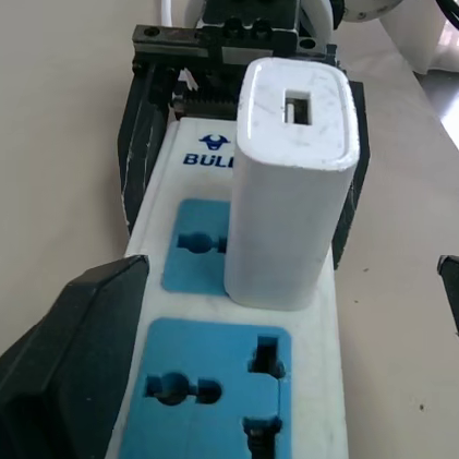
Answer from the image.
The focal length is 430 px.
Operator: Let's figure out how wide the charger is.
Robot: 21 millimetres
Operator: Report the longest visible dimension of the charger.
[A] 106 millimetres
[B] 58 millimetres
Robot: [B] 58 millimetres
Operator: From the camera, how far is the charger?
[A] 138 millimetres
[B] 77 millimetres
Robot: [B] 77 millimetres
